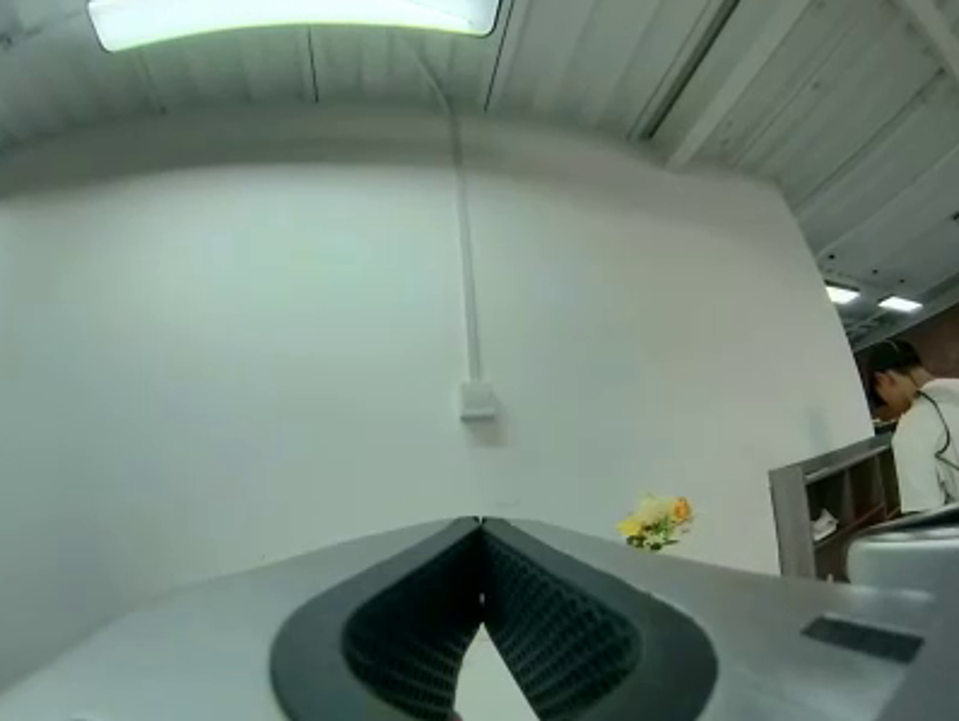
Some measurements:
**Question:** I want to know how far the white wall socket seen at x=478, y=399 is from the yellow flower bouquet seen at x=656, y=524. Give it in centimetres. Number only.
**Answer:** 49.3

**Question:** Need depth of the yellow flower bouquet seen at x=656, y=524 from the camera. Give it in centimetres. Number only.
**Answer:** 62.7

